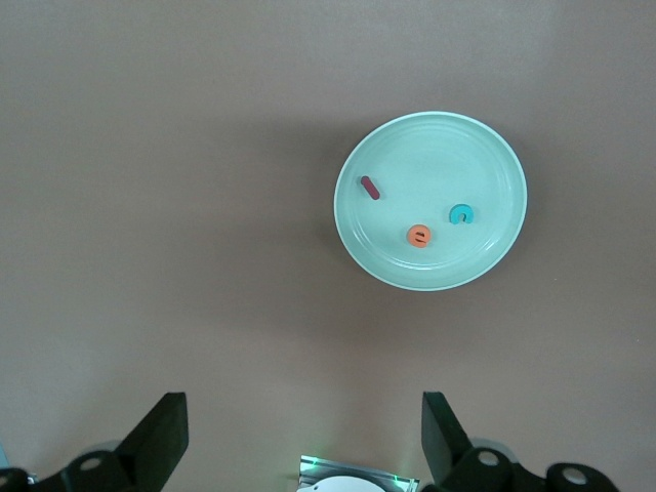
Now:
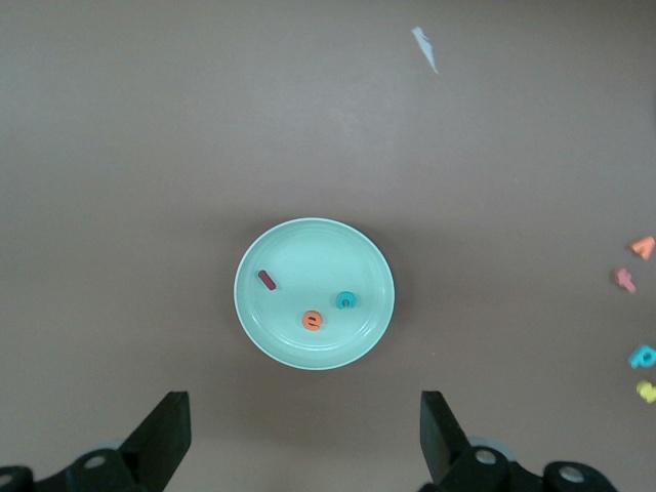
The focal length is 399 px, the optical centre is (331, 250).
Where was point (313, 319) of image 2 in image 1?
[421, 234]
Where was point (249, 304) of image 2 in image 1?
[349, 216]
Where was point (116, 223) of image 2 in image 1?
[198, 121]
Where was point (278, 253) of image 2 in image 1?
[385, 156]
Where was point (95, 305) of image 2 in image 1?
[180, 214]
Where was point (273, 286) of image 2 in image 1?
[377, 195]
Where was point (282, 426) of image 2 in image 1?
[375, 345]
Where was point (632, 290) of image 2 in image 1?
out of view
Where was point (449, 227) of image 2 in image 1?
[608, 124]
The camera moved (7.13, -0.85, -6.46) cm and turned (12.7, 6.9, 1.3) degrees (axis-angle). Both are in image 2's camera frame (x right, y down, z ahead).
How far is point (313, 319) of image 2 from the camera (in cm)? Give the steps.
Match in image 1: (421, 234)
Lens distortion: small
Without the rotation = (421, 234) rotated by (-12.7, -6.9, -1.3) degrees = (373, 321)
Disparity in x = 373 - 313 = 60 px
Pixels from centre = 373 - 331 = 42 px
Depth = (focal length * move right - pixels from centre * move ahead) / disparity = (399 * 7.13 - 42 * (-6.46)) / 60 = (2844.87 - (-271.32)) / 60 = 3116.19 / 60 = 51.9 cm
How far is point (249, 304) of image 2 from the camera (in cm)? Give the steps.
Match in image 1: (349, 216)
Lens distortion: small
Without the rotation = (349, 216) rotated by (-12.7, -6.9, -1.3) degrees = (301, 305)
Disparity in x = 301 - 249 = 52 px
Pixels from centre = 301 - 331 = -30 px
Depth = (focal length * move right - pixels from centre * move ahead) / disparity = (399 * 7.13 - (-30) * (-6.46)) / 52 = (2844.87 - 193.8) / 52 = 2651.07 / 52 = 51.0 cm
